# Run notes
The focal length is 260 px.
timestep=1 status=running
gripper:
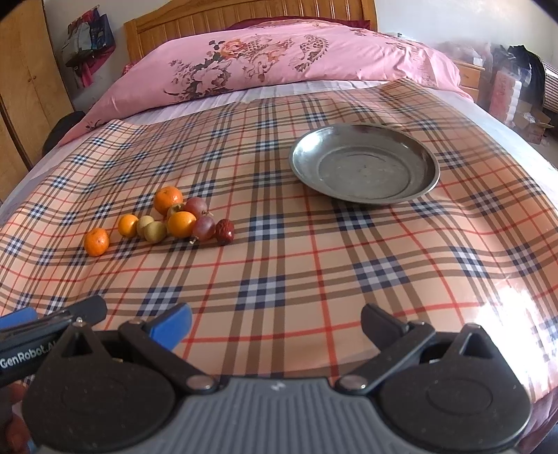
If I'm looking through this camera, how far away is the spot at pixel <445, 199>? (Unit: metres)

0.292

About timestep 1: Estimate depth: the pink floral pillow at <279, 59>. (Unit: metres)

0.719

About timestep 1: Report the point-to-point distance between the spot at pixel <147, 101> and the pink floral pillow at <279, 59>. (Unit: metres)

0.487

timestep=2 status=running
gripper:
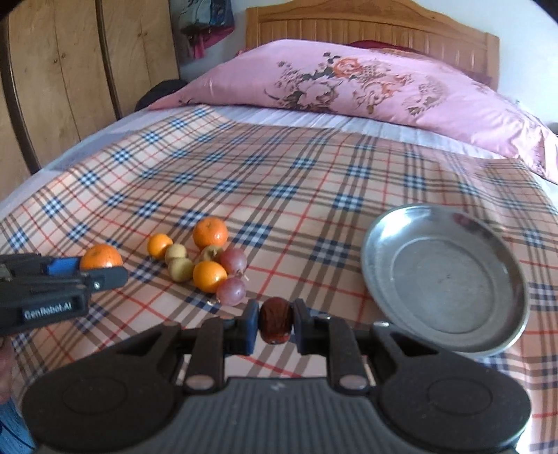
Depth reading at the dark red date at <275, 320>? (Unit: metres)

0.125

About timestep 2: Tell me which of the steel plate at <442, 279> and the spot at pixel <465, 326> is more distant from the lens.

steel plate at <442, 279>

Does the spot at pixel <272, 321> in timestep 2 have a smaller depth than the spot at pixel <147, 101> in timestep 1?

yes

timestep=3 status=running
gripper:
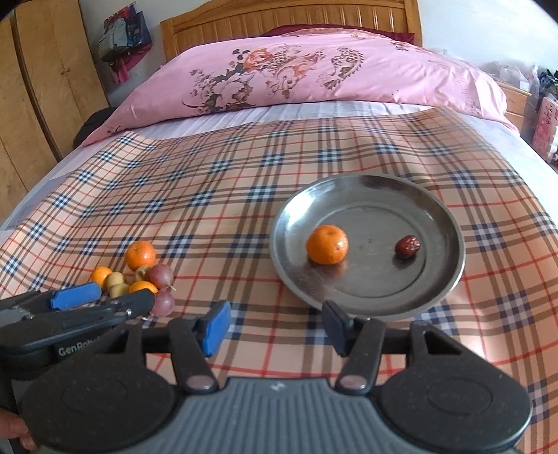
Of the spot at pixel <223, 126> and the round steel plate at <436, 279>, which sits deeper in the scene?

spot at pixel <223, 126>

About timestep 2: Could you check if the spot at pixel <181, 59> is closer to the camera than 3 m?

yes

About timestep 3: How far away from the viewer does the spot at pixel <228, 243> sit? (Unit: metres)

0.316

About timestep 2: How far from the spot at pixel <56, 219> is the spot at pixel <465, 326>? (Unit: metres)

0.629

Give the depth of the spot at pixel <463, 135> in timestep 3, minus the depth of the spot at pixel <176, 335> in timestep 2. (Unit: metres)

0.291

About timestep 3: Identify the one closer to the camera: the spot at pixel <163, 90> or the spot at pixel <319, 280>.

spot at pixel <319, 280>

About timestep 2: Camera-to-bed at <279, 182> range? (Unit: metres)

0.412

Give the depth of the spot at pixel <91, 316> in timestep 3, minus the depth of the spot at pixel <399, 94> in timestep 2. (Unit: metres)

-0.498

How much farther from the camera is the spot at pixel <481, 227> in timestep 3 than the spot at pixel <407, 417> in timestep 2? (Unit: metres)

0.204

